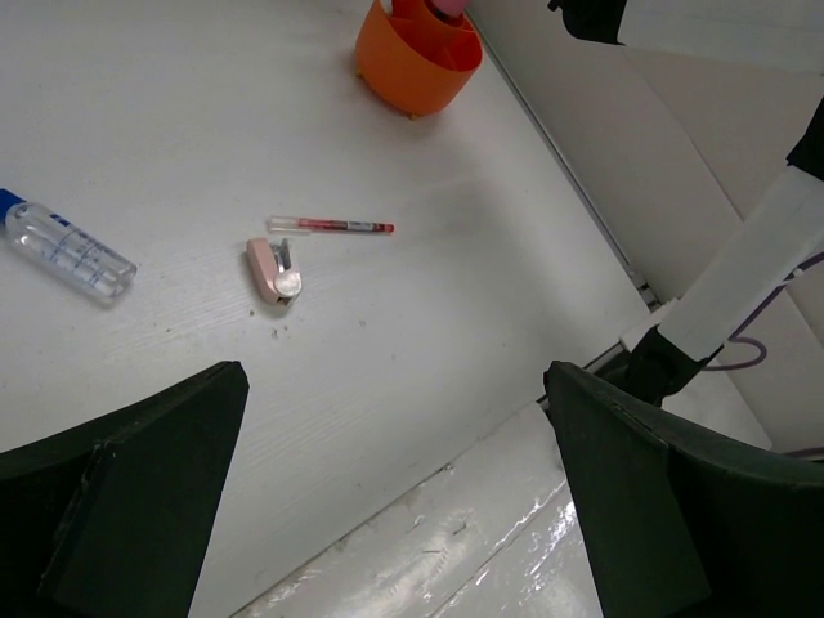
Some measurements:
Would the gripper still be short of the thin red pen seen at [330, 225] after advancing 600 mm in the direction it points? no
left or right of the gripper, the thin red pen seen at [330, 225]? left
